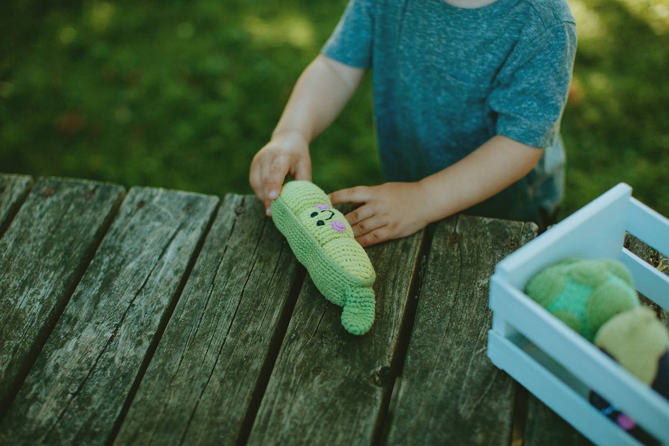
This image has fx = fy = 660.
A grasp on the crocheted peapod toy @ (328, 251) requires a jaw opening of about 5.5 cm.
The distance between the camera and the crocheted peapod toy @ (328, 251) comes out to 62.6 cm.
